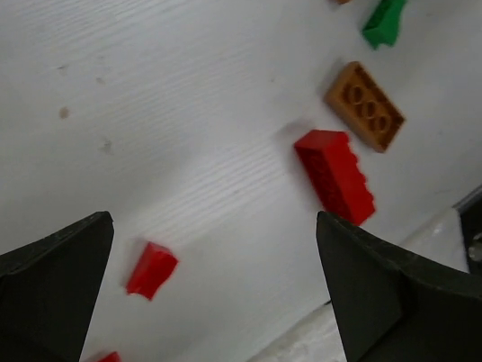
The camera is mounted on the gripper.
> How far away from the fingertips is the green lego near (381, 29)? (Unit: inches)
7.1 in
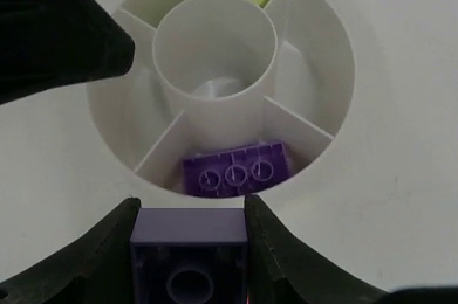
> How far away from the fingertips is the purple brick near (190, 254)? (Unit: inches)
1.0 in
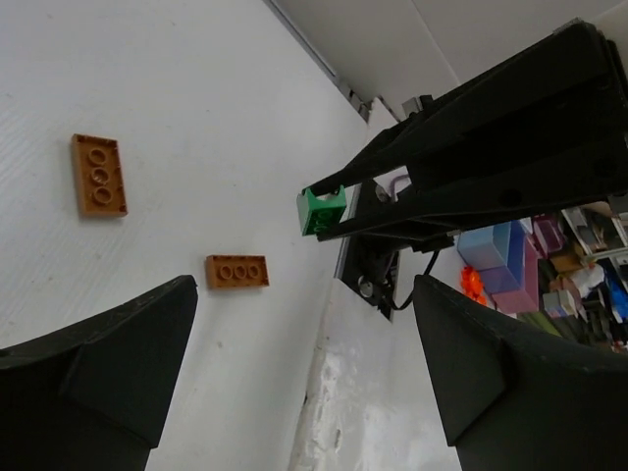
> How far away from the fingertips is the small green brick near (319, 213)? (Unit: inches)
1.2 in
